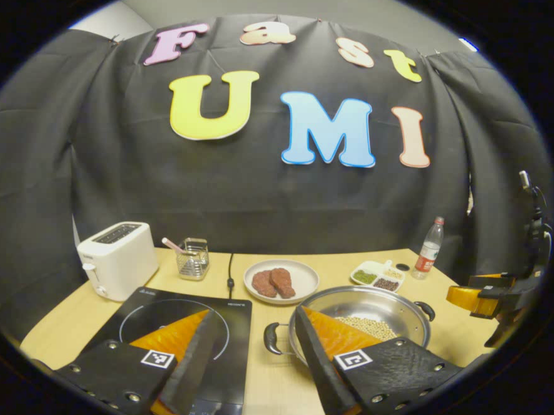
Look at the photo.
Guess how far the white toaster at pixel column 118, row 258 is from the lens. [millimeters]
363
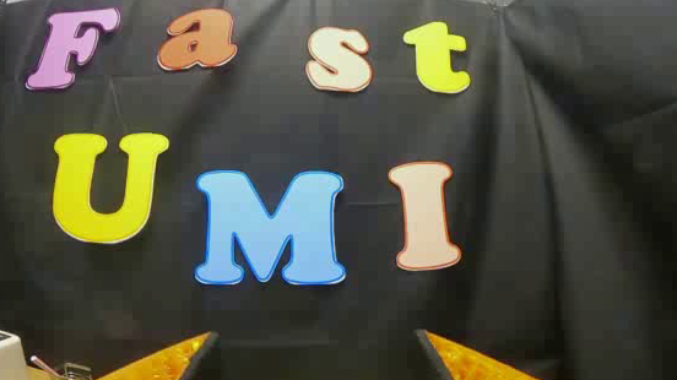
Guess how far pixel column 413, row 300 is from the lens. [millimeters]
926
